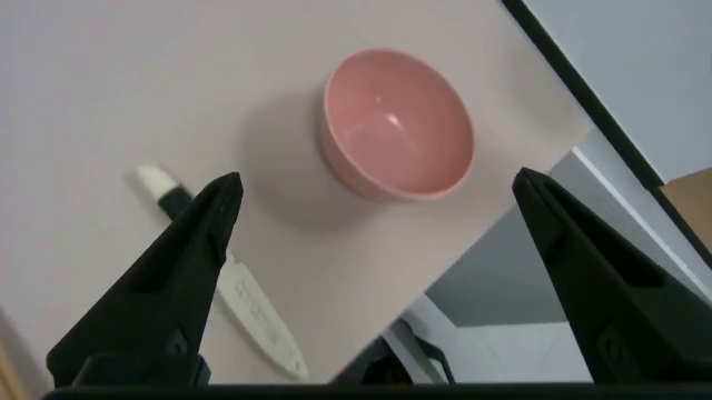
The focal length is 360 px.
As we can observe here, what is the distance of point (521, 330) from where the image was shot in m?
1.252

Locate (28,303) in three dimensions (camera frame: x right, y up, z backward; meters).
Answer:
(-0.212, -0.065, -0.238)

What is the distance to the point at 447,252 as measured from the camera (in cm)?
37.5

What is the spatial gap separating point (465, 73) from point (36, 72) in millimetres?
456

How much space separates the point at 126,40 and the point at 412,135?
28.3 cm

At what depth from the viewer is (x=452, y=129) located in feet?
1.178

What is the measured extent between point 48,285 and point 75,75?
17.2cm

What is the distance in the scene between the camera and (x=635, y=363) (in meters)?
0.074

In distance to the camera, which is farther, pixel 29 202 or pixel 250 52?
pixel 250 52

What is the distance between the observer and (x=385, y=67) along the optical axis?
14.07 inches

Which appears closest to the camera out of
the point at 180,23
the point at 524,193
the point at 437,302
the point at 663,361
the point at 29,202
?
the point at 663,361

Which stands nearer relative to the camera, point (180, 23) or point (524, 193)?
point (524, 193)

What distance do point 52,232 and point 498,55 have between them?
0.564 metres

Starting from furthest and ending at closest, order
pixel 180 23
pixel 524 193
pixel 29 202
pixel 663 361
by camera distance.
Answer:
pixel 180 23 → pixel 29 202 → pixel 524 193 → pixel 663 361

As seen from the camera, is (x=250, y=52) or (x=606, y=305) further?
(x=250, y=52)

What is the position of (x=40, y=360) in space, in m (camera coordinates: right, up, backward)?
(-0.197, -0.099, -0.230)

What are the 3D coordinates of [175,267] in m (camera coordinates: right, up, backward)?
(-0.042, -0.015, -0.086)

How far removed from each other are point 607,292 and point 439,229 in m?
0.300

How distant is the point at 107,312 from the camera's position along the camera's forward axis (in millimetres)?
72

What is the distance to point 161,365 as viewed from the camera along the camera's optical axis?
0.067 m

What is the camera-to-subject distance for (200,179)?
1.007ft

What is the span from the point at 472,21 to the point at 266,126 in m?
0.381

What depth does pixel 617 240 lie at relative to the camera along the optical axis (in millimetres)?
92
